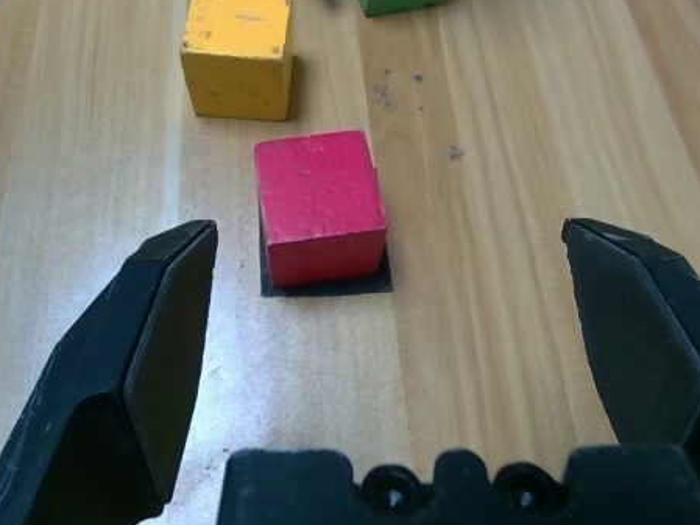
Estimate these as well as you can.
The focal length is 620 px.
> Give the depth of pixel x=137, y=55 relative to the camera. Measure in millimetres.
263 millimetres
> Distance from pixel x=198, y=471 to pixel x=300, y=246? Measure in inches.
3.1 inches
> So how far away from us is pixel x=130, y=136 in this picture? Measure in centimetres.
24.6 centimetres
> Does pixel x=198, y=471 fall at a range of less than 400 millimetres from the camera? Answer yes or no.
Yes
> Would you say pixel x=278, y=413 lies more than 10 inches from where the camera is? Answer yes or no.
No
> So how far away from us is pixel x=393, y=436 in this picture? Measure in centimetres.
20.9 centimetres
